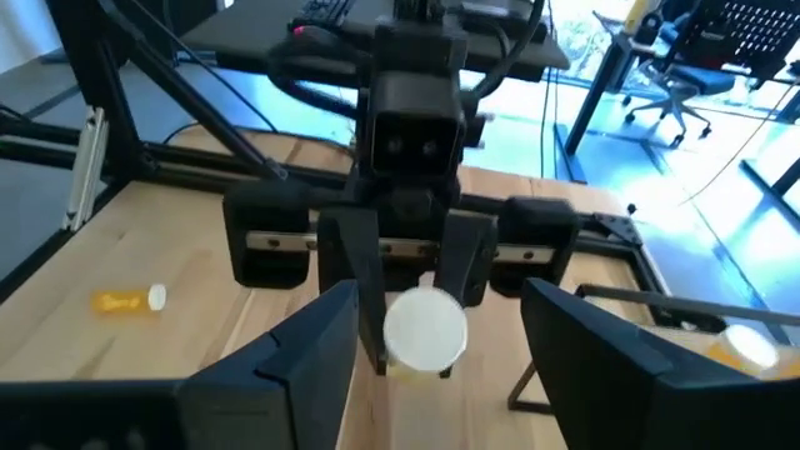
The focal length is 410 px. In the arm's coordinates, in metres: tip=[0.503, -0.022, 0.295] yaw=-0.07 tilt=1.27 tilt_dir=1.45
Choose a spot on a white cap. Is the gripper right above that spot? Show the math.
White cap: at (426, 318)
Spot straight below the gripper: (422, 370)
Gap right in the image ≈ 0.001 m
Gap up in the image ≈ 0.017 m
Image right, in the arm's axes = (cos(yaw), sin(yaw)) = (cos(-0.07), sin(-0.07)) = (0.998, -0.070)
Image up, in the arm's axes = (-sin(yaw), cos(yaw)) = (0.070, 0.998)
Move = gap right · image right + gap up · image up = 0.001 · (0.998, -0.070) + 0.017 · (0.070, 0.998) = (0.002, 0.017) m
New position = tip + move = (0.503, -0.022) + (0.002, 0.017) = (0.505, -0.005) m
Length of the move = √(0.002² + 0.017²) = 0.017 m
Lined up (within 0.02 m)? 0.017 < 0.02, so yes
